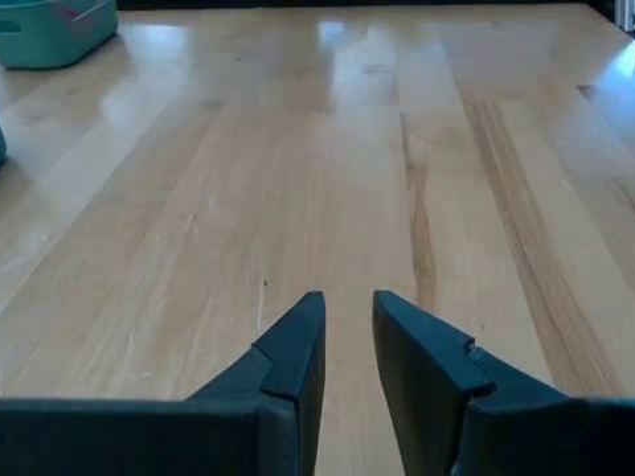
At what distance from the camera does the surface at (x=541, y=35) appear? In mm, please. It's roughly 439mm from the lens.
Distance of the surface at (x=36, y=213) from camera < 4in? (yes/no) no
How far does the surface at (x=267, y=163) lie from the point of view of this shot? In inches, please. 10.8in or so.
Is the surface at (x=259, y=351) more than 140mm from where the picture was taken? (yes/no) no
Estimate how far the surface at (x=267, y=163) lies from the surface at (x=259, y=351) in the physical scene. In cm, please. About 21.4cm, straight-line.
